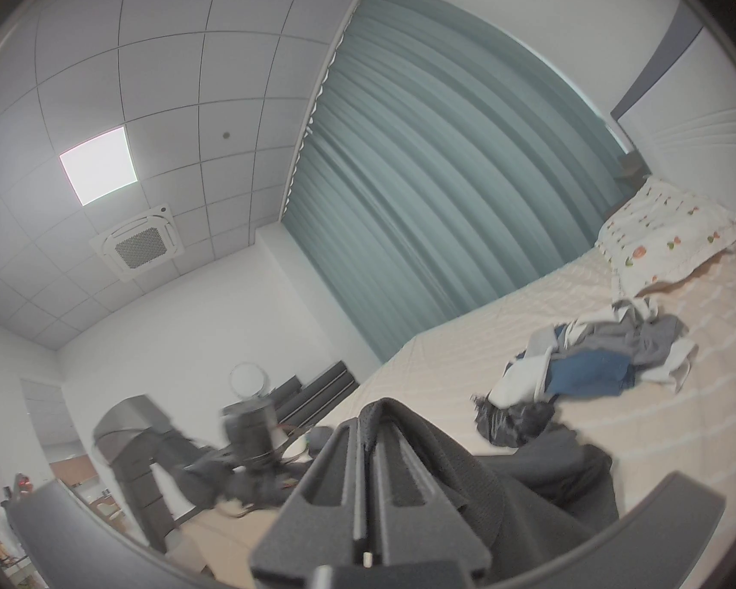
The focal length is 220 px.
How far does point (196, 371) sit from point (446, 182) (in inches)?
139.34

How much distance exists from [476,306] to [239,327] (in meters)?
3.004

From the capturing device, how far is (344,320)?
10.666ft

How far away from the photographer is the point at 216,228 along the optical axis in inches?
102.16

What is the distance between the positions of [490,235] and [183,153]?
269.6cm

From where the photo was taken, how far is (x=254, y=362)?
9.170 ft

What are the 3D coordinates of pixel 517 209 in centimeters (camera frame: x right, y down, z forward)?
(99.0, -57.1, 127.2)

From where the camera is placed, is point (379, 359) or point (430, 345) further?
point (379, 359)

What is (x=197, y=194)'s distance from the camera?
76.55 inches

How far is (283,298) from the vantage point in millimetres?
3332

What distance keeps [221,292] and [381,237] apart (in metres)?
2.497

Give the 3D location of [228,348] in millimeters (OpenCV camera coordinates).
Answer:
(-1934, 732, 2719)

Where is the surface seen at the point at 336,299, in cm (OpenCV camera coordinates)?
(-47.4, 8.0, 332.3)

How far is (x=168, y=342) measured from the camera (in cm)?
236.0

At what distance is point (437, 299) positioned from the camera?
2066mm

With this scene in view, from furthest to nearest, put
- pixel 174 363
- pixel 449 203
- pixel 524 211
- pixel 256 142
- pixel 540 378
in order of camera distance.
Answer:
1. pixel 174 363
2. pixel 256 142
3. pixel 449 203
4. pixel 524 211
5. pixel 540 378

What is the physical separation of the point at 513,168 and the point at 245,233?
11.154 feet

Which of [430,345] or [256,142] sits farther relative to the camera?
[256,142]

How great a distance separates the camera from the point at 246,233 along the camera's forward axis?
311.1 cm

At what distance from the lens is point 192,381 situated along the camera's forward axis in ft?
7.642

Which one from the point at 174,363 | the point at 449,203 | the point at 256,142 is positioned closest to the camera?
the point at 449,203

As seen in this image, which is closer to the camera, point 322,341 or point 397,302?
point 397,302

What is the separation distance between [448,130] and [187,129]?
6.911 ft
